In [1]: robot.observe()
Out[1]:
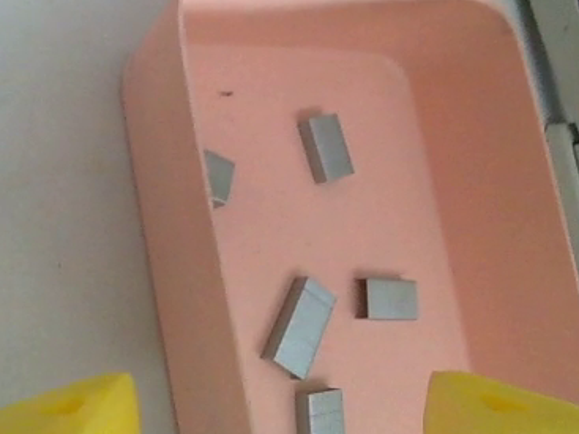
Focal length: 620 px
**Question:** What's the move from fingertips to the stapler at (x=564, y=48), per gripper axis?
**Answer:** right 0.130m, up 0.001m and forward 0.210m

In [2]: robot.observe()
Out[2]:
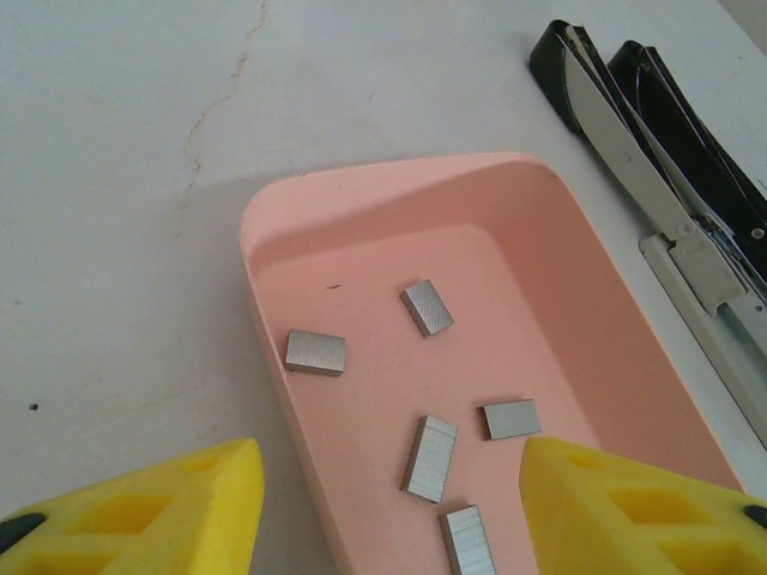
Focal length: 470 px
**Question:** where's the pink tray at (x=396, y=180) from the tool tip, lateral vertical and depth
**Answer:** right 0.002m, up 0.035m and forward 0.093m

